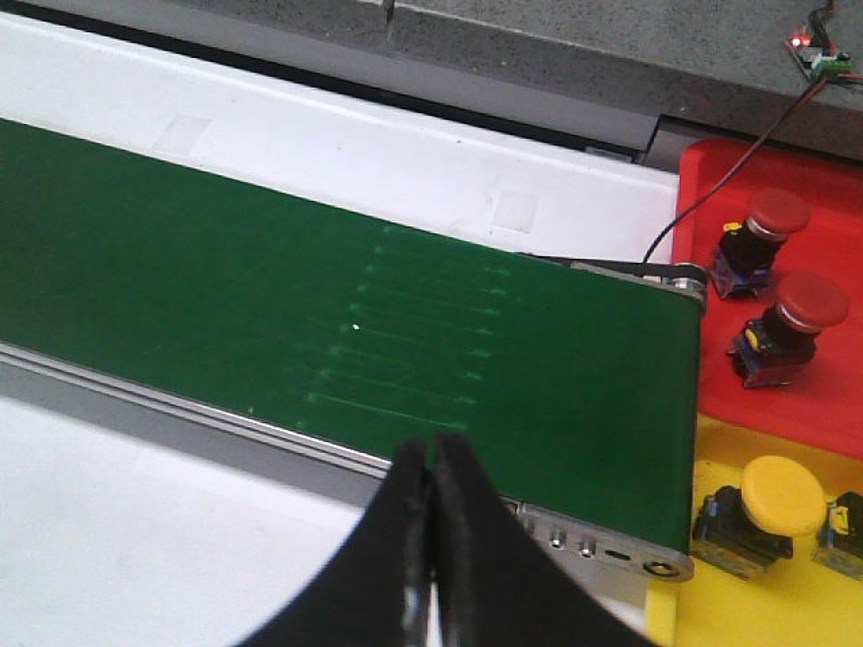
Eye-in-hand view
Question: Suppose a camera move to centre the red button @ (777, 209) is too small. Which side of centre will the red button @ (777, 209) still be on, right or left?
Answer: right

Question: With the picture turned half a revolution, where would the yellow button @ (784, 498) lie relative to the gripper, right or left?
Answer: left

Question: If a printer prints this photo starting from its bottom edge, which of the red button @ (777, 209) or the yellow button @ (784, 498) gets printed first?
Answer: the yellow button

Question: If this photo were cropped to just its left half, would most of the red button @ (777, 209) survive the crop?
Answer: no

